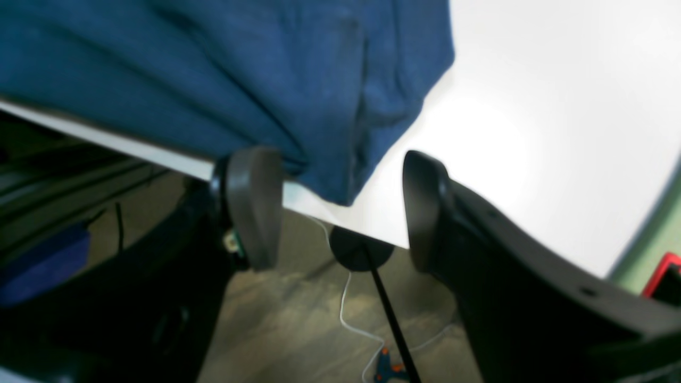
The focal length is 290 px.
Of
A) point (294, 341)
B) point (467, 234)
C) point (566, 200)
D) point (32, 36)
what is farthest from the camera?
point (294, 341)

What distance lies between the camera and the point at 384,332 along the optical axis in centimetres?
111.0

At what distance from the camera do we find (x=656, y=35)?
0.476ft

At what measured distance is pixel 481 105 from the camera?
0.149m

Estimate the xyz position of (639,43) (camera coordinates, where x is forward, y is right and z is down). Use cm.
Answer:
(14.6, 15.3, -7.6)

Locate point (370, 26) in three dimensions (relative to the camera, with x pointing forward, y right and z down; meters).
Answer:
(0.135, 0.014, -0.077)

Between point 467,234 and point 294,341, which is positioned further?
point 294,341

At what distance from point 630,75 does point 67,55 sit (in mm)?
274

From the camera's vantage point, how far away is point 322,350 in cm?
110.8

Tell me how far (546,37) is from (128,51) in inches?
7.63

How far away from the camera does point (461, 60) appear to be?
0.141 meters

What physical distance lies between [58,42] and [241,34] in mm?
80

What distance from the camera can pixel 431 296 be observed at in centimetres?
105.6

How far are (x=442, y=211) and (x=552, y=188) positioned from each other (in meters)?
0.129

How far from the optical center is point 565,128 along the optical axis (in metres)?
0.157

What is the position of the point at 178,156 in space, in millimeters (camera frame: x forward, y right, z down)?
(152, -85, -19)

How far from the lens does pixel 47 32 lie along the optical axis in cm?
12.4

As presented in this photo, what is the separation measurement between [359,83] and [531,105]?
9.2 cm

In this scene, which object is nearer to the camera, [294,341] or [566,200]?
[566,200]

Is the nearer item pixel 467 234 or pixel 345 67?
pixel 467 234

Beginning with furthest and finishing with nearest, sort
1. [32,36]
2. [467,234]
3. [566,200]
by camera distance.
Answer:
[566,200] → [32,36] → [467,234]

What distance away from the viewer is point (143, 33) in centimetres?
12.7

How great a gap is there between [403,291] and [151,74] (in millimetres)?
1039
